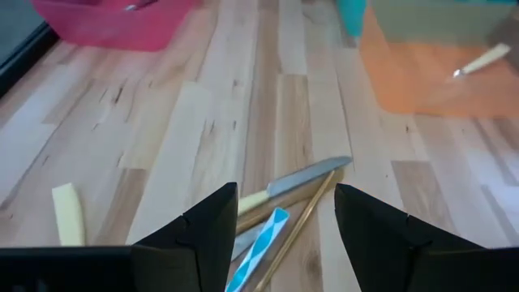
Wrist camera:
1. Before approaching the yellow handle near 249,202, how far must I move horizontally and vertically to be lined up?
left 2.3 cm, then down 8.0 cm
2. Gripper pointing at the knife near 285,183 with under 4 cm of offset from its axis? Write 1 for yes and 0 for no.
0
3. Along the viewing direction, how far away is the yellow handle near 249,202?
roughly 25.3 cm
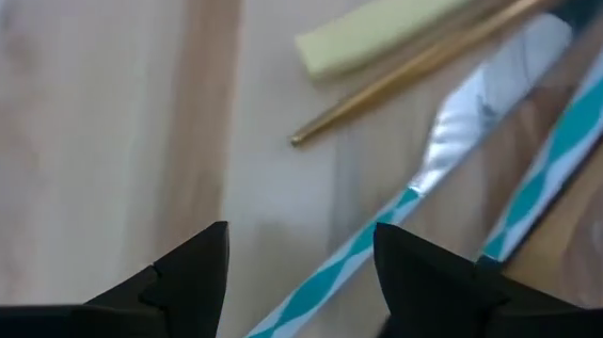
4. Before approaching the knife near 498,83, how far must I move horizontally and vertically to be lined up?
right 7.1 cm, then up 4.5 cm
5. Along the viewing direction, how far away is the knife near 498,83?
roughly 12.1 cm
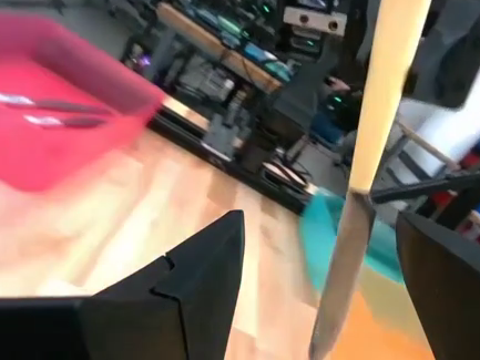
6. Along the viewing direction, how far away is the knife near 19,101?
roughly 39.0 cm
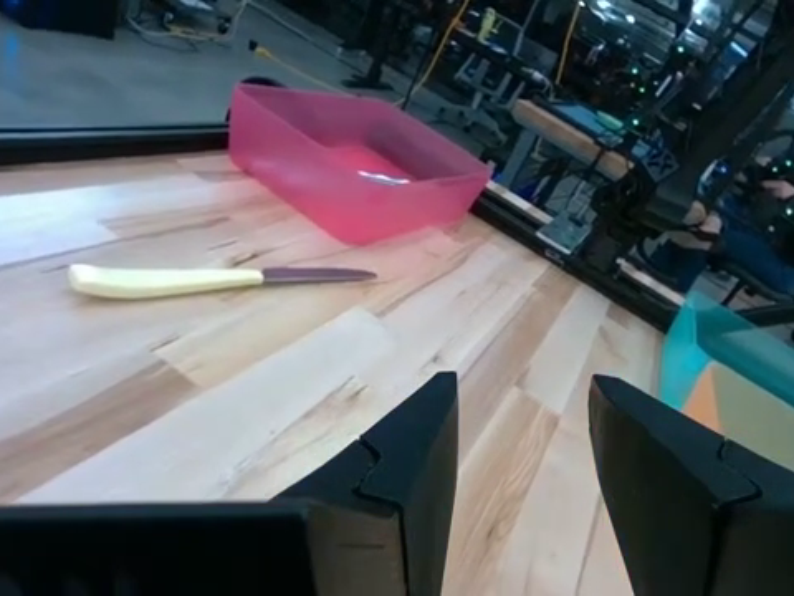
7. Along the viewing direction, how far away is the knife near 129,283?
roughly 30.2 cm
